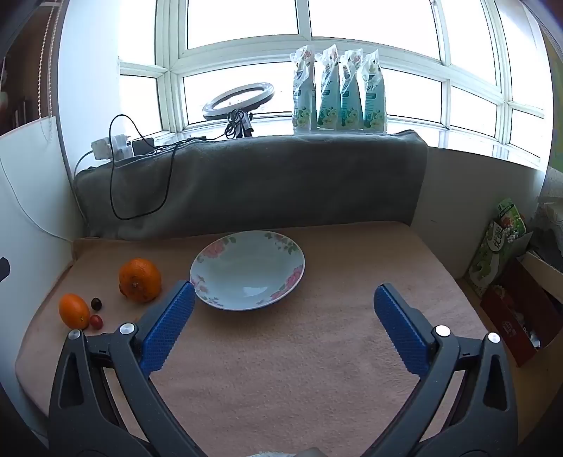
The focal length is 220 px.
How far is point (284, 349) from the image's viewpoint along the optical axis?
0.22m

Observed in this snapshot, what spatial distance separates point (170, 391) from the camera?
0.16m

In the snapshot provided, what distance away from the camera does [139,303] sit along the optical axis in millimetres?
285

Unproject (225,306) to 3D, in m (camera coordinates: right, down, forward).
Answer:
(-0.073, 0.108, 0.253)

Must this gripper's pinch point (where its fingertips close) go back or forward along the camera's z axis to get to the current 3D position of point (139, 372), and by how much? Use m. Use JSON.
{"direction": "back", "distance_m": 0.086}

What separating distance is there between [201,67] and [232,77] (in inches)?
7.05

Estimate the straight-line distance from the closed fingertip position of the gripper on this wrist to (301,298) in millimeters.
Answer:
180

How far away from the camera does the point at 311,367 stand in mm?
199

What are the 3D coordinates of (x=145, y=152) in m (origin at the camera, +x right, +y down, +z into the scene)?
(-0.313, -0.157, 0.403)

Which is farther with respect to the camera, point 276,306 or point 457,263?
point 457,263

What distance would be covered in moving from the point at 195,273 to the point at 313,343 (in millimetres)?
203

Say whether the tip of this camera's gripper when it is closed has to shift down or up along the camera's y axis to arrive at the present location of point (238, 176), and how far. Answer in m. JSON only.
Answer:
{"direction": "up", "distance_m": 0.113}

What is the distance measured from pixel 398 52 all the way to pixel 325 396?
1380 mm

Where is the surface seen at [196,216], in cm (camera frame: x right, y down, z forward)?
(-16.3, -1.0, 38.5)

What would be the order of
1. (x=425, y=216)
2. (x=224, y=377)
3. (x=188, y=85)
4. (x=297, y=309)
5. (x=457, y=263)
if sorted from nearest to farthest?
(x=224, y=377) → (x=297, y=309) → (x=425, y=216) → (x=457, y=263) → (x=188, y=85)

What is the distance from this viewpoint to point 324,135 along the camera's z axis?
355 mm

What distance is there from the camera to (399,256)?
1.126 feet

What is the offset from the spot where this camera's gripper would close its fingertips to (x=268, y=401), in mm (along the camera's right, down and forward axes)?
(-16, 147, 35)

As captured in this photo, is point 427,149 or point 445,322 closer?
point 445,322

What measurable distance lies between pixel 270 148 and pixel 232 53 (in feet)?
2.86

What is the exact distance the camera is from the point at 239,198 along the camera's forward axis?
14.99 inches

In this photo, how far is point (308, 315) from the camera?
266 millimetres

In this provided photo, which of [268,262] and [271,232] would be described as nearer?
[268,262]

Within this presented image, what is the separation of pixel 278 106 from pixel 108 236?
96.7 centimetres

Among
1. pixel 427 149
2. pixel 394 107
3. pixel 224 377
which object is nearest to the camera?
pixel 224 377

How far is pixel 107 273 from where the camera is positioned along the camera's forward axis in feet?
1.11

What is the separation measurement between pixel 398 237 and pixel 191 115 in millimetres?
1139
